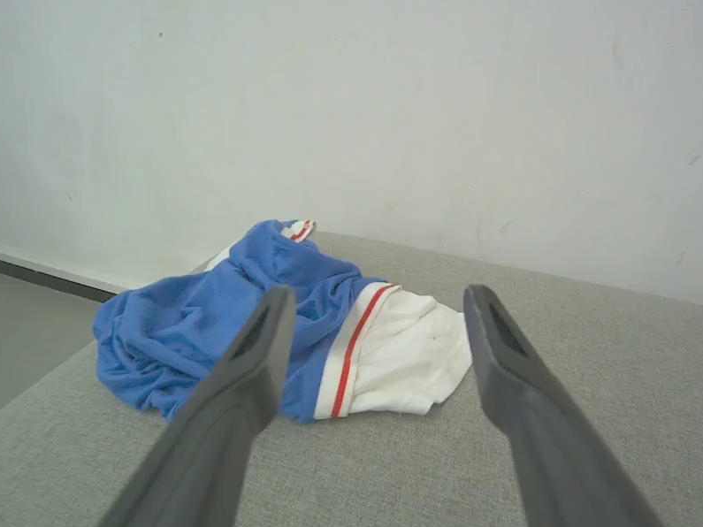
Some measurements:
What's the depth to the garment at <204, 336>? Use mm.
Around 305 mm.
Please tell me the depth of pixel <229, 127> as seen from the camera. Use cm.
72.5 cm from the camera.
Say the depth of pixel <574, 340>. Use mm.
Its depth is about 344 mm.
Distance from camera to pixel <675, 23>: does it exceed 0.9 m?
no
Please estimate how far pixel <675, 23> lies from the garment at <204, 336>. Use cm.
The distance is about 55.8 cm.
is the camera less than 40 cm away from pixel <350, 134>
no
